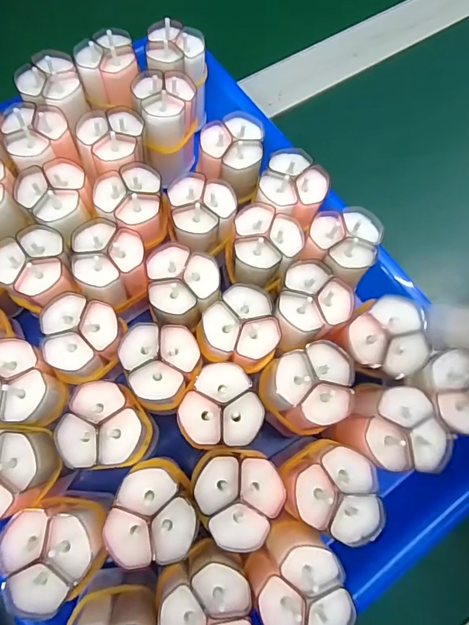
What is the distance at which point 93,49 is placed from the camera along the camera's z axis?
0.218 metres

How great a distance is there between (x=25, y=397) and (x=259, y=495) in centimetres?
10.3

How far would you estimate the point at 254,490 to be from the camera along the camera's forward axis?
0.572 ft

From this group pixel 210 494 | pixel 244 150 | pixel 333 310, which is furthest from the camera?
pixel 244 150

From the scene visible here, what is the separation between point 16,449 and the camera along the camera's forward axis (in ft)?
0.549

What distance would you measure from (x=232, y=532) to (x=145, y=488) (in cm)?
3.7

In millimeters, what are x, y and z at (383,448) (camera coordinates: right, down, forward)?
(60, 55, 185)

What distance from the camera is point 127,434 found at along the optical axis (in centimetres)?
17.7

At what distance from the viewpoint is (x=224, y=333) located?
0.627 ft

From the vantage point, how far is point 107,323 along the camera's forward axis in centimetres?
18.8

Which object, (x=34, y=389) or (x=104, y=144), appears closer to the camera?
(x=34, y=389)

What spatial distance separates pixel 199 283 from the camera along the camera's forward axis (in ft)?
0.634

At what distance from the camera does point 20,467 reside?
16.6 centimetres

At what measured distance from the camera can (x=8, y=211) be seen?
19.5 cm

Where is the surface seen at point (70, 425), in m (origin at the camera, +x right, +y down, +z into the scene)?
(-0.067, 0.046, 0.174)

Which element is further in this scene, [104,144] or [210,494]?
[104,144]

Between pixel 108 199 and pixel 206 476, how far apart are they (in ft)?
0.438

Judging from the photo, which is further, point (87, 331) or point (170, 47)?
point (170, 47)

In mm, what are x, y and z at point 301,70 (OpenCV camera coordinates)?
(51, -185, 315)

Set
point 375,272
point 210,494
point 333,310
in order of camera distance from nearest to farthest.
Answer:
point 210,494 < point 333,310 < point 375,272

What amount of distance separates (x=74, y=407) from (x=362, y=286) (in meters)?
0.165

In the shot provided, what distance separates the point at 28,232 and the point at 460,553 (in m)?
0.277
